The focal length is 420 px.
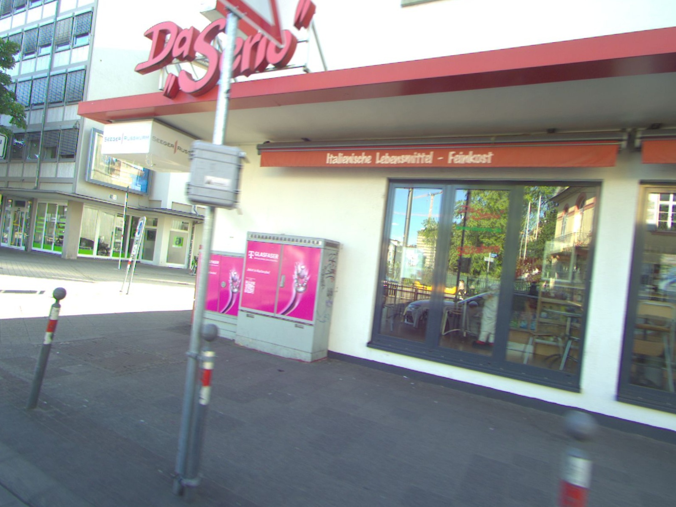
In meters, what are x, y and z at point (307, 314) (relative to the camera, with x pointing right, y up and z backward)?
(-0.44, -0.84, -5.96)

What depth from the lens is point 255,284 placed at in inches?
252

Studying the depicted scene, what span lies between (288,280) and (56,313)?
4632 millimetres

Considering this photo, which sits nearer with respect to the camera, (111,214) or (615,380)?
(615,380)

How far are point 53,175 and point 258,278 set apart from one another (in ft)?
74.7

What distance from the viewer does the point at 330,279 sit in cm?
626

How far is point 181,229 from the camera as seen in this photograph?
2795 centimetres

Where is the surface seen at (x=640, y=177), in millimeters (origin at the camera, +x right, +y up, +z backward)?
(3379, 817, -4772)

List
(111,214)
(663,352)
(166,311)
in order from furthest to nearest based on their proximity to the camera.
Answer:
(111,214) > (166,311) > (663,352)

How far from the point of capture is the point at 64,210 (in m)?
25.1

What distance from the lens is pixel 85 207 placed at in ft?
74.3

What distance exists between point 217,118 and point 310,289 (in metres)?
3.77

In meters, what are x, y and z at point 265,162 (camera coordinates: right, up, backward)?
(-1.16, 1.39, -6.64)

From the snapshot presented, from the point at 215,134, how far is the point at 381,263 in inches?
157

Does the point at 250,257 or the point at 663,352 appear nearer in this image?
the point at 663,352

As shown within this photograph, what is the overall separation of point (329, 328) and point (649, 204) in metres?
4.24

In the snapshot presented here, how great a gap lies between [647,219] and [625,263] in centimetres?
53

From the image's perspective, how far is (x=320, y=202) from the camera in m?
6.60

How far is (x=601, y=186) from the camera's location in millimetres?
5002

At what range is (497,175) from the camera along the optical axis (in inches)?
215

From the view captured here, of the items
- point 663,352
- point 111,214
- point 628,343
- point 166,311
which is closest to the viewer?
point 628,343

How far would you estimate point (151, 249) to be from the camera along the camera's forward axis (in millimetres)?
25813

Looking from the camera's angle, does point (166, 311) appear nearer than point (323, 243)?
No
